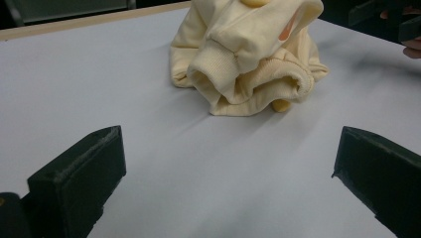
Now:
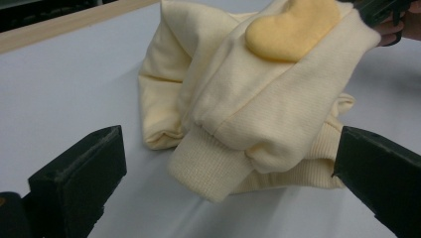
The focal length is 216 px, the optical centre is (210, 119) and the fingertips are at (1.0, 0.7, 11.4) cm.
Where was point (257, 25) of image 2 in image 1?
out of view
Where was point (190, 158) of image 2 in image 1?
[203, 55]
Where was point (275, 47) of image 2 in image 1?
out of view
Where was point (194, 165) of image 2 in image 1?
[205, 57]
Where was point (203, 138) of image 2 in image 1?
[211, 45]
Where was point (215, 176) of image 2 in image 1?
[216, 64]
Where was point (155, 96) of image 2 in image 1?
[181, 55]
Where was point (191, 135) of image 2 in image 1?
[204, 47]
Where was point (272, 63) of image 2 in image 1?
[252, 7]
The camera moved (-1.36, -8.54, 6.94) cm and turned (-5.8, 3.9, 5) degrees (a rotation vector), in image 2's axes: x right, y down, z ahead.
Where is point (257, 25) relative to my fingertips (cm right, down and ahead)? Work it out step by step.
In image 1: out of view, so can't triangulate
Depth by eye ≈ 9.7 cm
Right of the camera = (x - centre x) · depth / focal length = (257 - 210) · 9.7 / 216 = 2.1 cm
Down from the camera = (y - centre y) · depth / focal length = (25 - 119) · 9.7 / 216 = -4.2 cm
Offset = (right, down, depth) - fingertips = (2.1, -4.2, 9.7) - (1.0, 0.7, 11.4) = (1.1, -4.9, -1.7) cm
Between the fingers? no
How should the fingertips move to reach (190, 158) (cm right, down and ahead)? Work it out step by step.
In image 1: (203, 55)
Lens distortion: small
With the camera's turn undone = (203, 55) rotated by (5.8, -3.9, -5) degrees = (181, 32)
Disparity in y = 32 - 158 = -126 px
Pixels from centre = 32 - 119 = -87 px
Depth = (focal length · move down - pixels from centre · move ahead) / disparity = (216 · (-8.54) - (-87) · 6.94) / (-126) = (-1844.64 - (-603.78)) / (-126) = -1240.86 / (-126) = 9.8 cm
Right of the camera = (x - centre x) · depth / focal length = (190 - 210) · 9.8 / 216 = -0.9 cm
Down from the camera = (y - centre y) · depth / focal length = (158 - 119) · 9.8 / 216 = 1.8 cm
Offset = (right, down, depth) - fingertips = (-0.9, 1.8, 9.8) - (1.0, 0.7, 11.4) = (-1.9, 1.1, -1.6) cm
Between the fingers? yes
